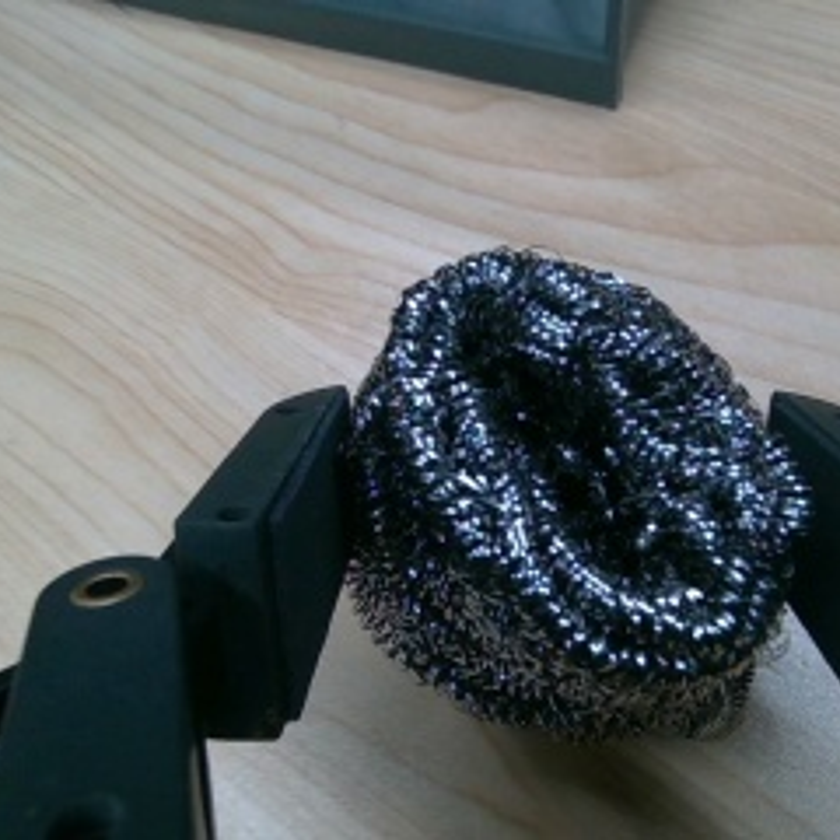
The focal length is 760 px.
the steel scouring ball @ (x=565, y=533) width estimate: 50 mm
